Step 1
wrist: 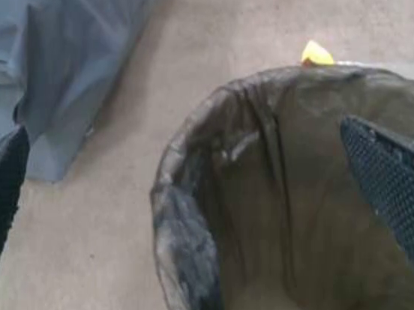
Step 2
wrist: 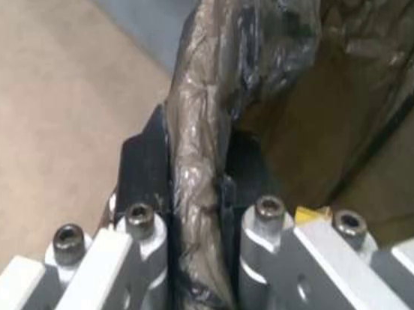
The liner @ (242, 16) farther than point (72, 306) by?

5.0 centimetres more distance.

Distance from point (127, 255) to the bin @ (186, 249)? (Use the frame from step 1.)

Close to 36.5 centimetres.

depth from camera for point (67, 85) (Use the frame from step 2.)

The camera is 66.1 centimetres from point (67, 85).

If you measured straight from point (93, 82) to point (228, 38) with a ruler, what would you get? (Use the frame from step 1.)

They're about 45.6 centimetres apart.

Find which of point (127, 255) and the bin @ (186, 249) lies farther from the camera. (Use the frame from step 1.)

Point (127, 255) is further away.

